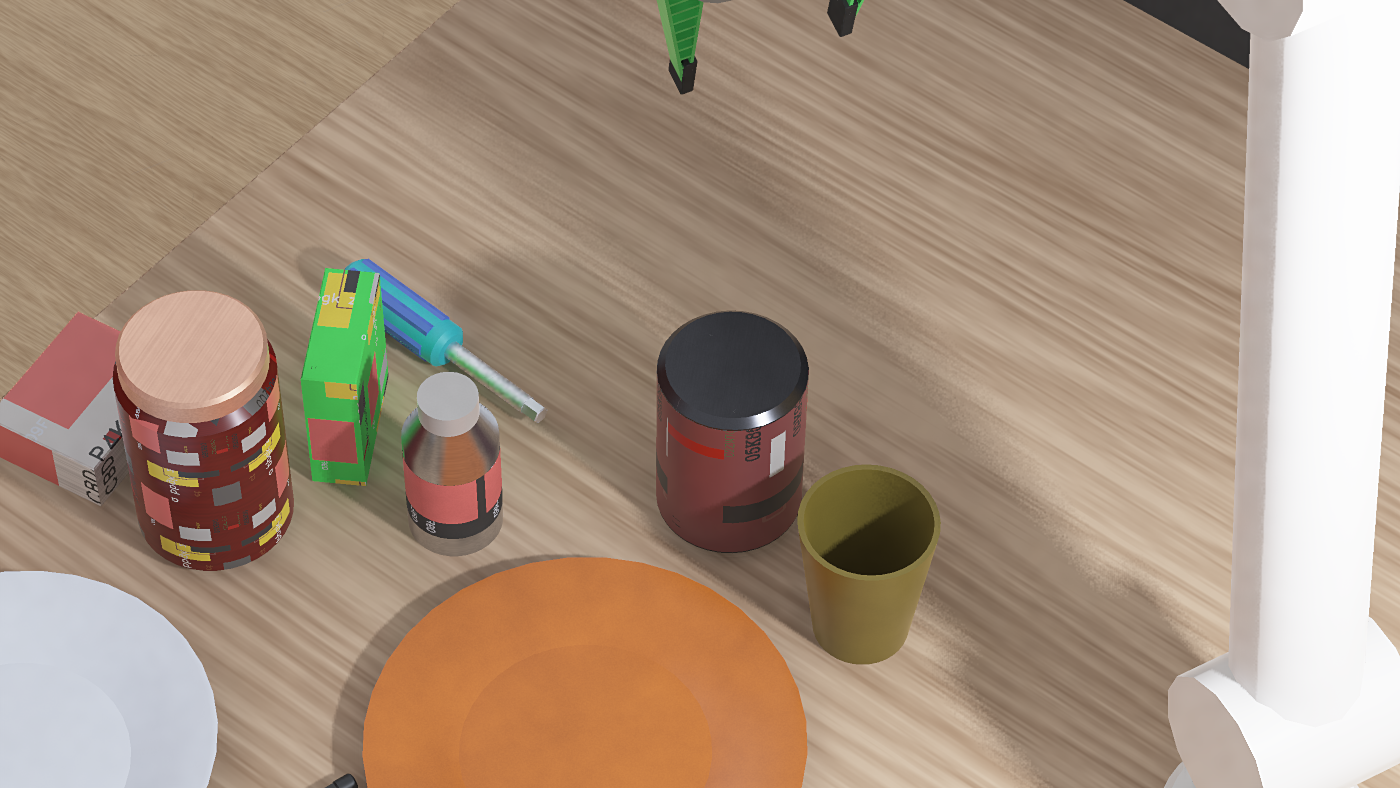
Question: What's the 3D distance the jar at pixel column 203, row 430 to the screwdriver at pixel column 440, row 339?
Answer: ~0.19m

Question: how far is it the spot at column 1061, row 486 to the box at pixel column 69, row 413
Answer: ~0.51m

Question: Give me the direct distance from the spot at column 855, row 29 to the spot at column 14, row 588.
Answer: ~0.58m

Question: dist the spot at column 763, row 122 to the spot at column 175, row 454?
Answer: ~0.43m

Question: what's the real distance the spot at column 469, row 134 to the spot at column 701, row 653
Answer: ~0.37m

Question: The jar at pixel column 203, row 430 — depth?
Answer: ~1.77m

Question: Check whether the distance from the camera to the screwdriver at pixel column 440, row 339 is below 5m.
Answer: Yes

